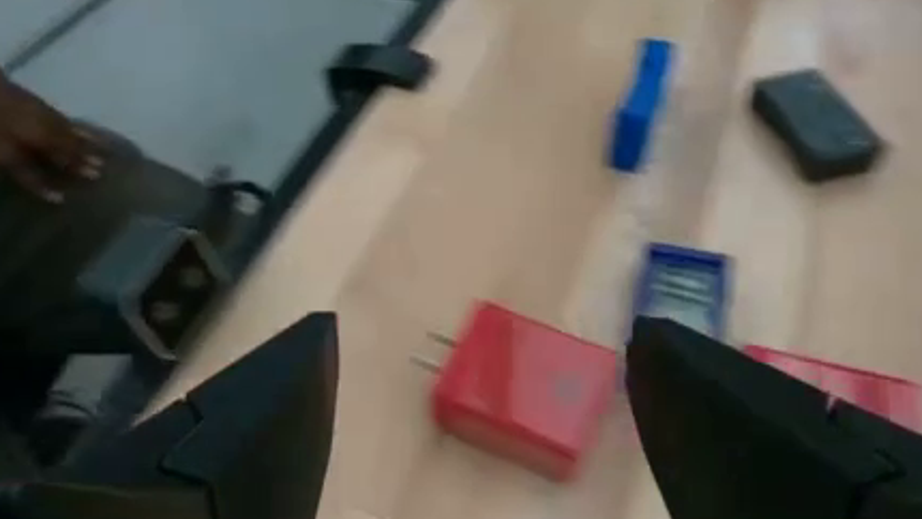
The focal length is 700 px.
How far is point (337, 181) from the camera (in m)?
0.35
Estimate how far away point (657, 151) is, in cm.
34.3
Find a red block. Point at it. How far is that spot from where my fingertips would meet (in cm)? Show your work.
Where the fingertips would meet: pixel (481, 341), depth ≈ 10.9 cm
Red block: pixel (526, 384), depth ≈ 24.0 cm
Ahead = object depth - fingertip depth = 24.0 - 10.9 = 13.1 cm
Right of the fingertips ≈ 2.8 cm
Down from the fingertips ≈ 3.7 cm
Distance = √(ahead² + right² + down²) = √(13.1² + 2.8² + 3.7²) = 13.9 cm
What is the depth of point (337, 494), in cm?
25.0
